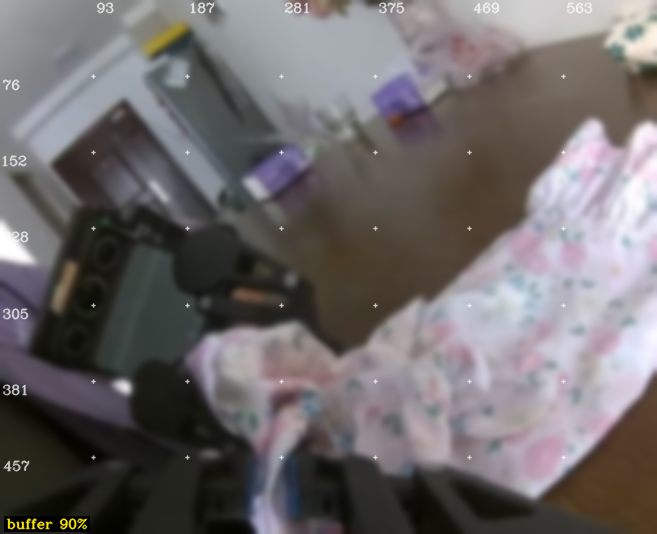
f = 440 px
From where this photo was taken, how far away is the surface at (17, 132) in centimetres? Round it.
About 352 centimetres
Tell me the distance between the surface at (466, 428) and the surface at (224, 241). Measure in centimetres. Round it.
About 19 centimetres
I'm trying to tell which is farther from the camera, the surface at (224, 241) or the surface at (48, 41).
The surface at (48, 41)
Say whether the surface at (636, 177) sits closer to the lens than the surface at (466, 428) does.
No
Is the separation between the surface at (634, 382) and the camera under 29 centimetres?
Yes
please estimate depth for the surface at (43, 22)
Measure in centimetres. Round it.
About 261 centimetres
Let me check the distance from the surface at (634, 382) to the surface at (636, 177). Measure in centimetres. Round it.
About 17 centimetres
